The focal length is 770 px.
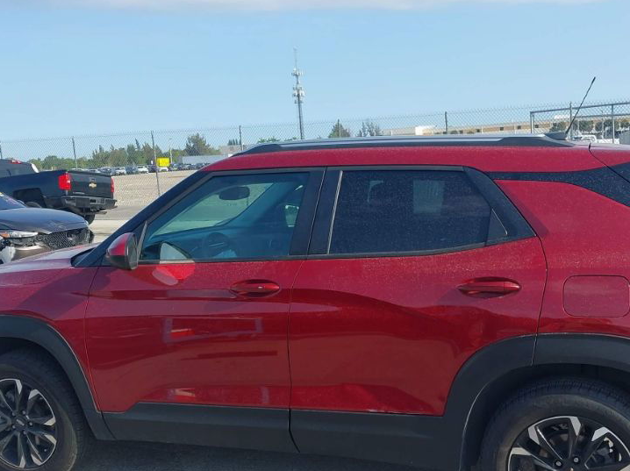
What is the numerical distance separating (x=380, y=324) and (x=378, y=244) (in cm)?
38

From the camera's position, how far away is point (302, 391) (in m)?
3.67

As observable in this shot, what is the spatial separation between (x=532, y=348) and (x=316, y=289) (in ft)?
3.30

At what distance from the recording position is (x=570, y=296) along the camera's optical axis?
3.22 meters

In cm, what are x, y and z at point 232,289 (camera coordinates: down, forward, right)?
(26, 373, -39)

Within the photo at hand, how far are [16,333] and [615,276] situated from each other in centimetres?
304

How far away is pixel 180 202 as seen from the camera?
4016 millimetres

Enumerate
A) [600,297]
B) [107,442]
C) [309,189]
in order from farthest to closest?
[107,442] → [309,189] → [600,297]

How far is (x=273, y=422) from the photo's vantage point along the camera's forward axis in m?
3.75

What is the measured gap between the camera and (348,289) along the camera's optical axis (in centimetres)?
354

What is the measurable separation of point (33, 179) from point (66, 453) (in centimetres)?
1374

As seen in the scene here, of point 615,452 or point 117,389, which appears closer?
point 615,452

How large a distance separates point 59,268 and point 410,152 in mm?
2000

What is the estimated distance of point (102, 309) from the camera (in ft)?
13.1

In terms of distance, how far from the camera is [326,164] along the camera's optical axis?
151 inches

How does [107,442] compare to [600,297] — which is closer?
[600,297]

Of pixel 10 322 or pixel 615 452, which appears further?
pixel 10 322

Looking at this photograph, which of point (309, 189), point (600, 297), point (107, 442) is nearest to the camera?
point (600, 297)

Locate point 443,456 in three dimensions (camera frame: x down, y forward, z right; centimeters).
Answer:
(101, 349, 59)

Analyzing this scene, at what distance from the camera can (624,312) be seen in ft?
10.3

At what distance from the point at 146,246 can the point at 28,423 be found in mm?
1243

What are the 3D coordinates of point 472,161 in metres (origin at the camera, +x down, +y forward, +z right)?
(-0.34, 3.57, 0.73)

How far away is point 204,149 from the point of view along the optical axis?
25.3 meters
